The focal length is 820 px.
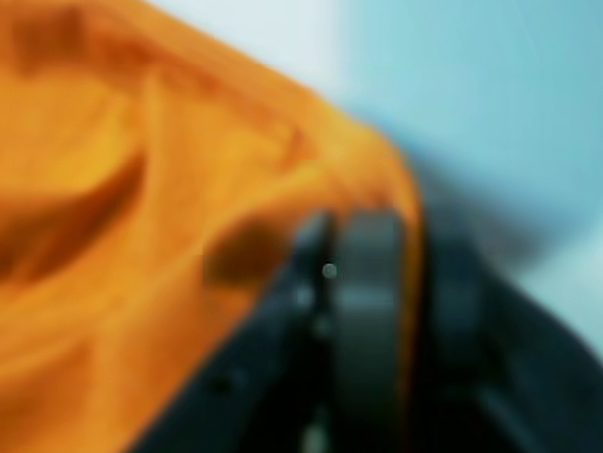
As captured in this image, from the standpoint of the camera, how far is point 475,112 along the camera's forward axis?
19.7 centimetres

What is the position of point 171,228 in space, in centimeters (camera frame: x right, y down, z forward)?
(-2.9, 0.1, 19.2)

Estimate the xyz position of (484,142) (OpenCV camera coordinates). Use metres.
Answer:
(0.044, -0.020, 0.194)

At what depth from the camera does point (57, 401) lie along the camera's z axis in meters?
0.183

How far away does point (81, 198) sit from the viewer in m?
0.202

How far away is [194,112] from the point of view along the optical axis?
0.202 m

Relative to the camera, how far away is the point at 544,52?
19.7cm

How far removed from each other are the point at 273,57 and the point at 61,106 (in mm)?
54

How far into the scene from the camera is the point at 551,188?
7.31 inches

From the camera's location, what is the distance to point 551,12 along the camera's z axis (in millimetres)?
199

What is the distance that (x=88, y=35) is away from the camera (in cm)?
21.3

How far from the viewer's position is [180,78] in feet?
0.668

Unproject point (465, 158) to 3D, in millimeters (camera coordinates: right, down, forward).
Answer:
(39, -16, 194)
